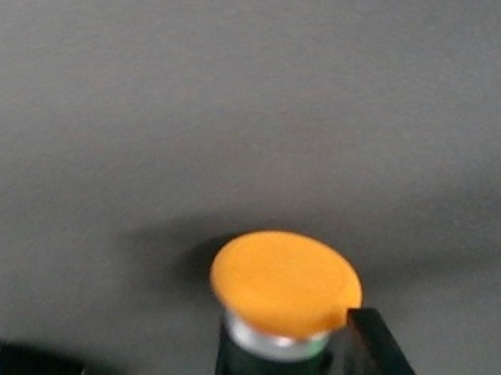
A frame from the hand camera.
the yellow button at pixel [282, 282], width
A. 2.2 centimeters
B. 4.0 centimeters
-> B. 4.0 centimeters
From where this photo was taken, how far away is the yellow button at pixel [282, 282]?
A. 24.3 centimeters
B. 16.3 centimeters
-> B. 16.3 centimeters
